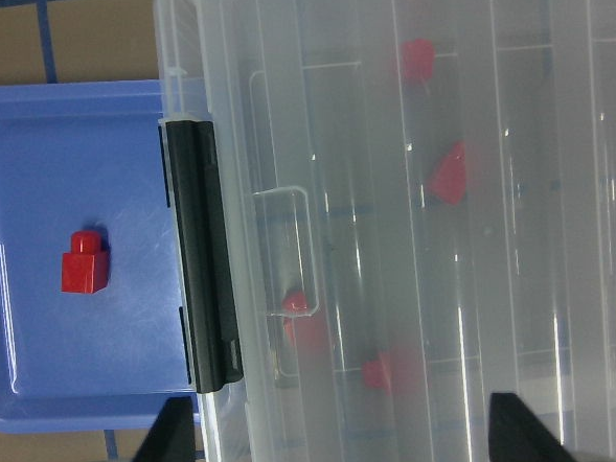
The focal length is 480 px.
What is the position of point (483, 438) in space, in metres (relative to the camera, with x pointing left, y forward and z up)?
(-0.108, 0.301, -0.128)

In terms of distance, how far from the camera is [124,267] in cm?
48.0

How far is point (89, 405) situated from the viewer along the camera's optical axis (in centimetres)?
48.3

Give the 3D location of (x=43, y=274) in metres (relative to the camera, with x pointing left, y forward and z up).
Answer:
(0.264, 0.479, -0.043)

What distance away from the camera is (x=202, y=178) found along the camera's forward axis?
0.992 feet

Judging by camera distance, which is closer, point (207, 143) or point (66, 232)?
point (207, 143)

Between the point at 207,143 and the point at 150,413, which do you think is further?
the point at 150,413

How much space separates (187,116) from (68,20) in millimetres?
259

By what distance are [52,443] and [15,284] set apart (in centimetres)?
16.9

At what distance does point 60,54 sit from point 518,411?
493 millimetres

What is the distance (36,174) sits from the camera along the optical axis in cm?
47.0

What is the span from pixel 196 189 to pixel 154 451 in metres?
0.20

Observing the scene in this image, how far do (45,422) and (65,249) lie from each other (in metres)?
0.17

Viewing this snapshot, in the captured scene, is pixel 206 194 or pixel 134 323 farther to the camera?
pixel 134 323

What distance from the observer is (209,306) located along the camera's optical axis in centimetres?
30.6

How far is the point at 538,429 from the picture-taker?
122 mm

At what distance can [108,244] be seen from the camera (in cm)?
47.8

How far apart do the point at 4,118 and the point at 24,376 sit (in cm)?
25.8

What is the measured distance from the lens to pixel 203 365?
0.999 feet

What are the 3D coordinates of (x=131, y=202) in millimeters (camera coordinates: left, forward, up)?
(174, 475, 28)

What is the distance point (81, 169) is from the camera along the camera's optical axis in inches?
18.52
